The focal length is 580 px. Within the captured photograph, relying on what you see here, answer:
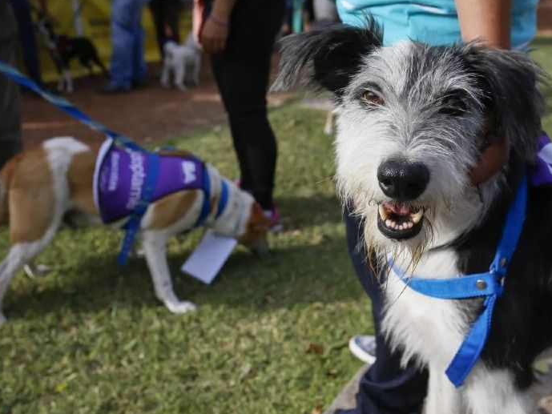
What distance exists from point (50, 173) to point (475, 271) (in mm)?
2661

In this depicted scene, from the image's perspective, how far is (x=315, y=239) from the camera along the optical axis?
14.7 feet

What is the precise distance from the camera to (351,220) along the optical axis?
204 centimetres

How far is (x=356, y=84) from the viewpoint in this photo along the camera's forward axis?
1.66m

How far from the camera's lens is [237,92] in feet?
13.0

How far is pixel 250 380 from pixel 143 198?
1.34m

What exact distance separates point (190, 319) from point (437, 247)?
7.06 feet

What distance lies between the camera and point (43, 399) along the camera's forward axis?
2894 mm

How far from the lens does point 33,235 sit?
3.47m

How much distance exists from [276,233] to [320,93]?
2.81m

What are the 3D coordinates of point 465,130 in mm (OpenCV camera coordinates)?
(496, -202, 1516)

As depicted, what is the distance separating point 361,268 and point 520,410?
0.70m

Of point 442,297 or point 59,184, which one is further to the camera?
point 59,184

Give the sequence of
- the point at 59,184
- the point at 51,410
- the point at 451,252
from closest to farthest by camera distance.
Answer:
the point at 451,252
the point at 51,410
the point at 59,184

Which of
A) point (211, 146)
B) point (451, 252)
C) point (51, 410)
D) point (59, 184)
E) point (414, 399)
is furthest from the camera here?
point (211, 146)

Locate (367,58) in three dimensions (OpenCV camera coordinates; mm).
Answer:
(264, -431, 1675)

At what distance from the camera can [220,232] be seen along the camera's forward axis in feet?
13.3

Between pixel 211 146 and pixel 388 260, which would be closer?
pixel 388 260

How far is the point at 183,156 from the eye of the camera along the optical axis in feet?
12.9

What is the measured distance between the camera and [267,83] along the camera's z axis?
13.4 feet

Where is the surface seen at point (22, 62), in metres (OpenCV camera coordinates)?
(-3.94, -2.25, 9.07)

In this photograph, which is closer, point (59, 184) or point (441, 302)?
point (441, 302)

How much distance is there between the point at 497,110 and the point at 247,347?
219cm
